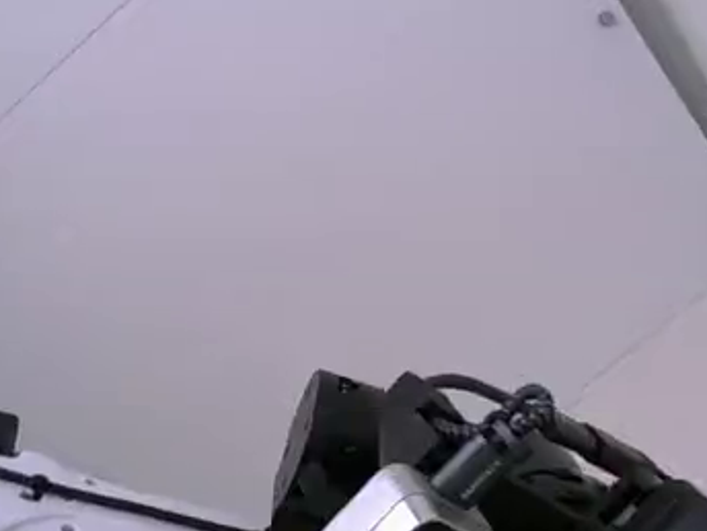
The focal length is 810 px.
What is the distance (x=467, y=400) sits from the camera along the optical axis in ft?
2.881

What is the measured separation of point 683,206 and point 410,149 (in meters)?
0.303

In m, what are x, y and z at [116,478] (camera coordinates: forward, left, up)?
(0.855, 0.260, -0.233)

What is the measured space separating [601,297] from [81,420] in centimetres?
57.5

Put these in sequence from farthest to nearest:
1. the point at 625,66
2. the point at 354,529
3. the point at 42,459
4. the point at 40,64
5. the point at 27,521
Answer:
the point at 625,66, the point at 40,64, the point at 42,459, the point at 27,521, the point at 354,529

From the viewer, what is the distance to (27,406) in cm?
82.4

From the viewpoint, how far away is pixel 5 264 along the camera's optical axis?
0.794 m

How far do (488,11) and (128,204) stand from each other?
1.301ft

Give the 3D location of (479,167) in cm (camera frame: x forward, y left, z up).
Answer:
(84.0, -12.8, 9.7)

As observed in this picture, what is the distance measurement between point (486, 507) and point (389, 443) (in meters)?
0.032

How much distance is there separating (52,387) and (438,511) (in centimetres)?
71.9

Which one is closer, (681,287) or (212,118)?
(212,118)

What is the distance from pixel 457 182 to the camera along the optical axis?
840mm

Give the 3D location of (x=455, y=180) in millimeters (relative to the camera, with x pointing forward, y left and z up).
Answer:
(839, -103, 85)

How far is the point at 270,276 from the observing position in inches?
32.79

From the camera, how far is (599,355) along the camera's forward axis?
0.895 metres

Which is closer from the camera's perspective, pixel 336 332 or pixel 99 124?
pixel 99 124

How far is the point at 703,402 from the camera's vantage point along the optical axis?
2.470 feet

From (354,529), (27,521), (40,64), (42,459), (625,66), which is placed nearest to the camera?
(354,529)

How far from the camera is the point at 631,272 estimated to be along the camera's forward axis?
2.899 ft

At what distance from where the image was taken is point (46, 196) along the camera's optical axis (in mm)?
788

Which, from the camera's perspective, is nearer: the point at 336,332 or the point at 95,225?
the point at 95,225

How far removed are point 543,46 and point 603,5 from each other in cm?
6.9
